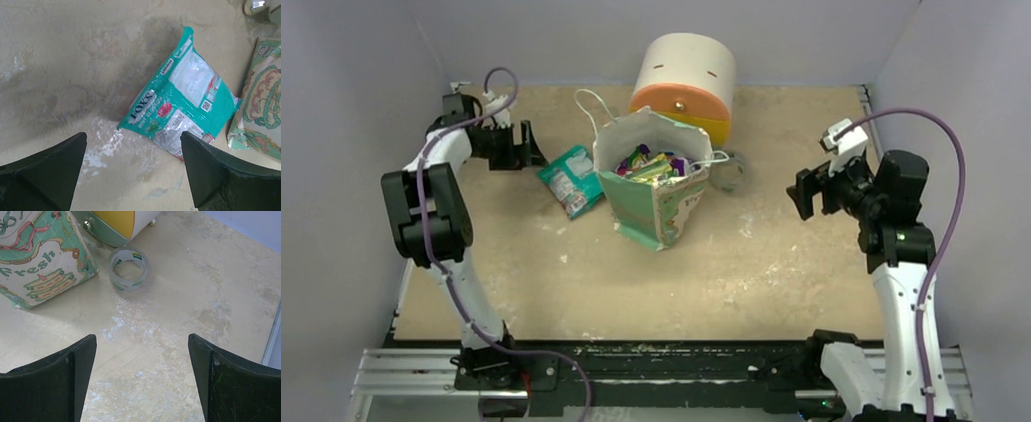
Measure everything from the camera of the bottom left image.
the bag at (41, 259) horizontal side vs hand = left
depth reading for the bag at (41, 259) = 25.3 cm
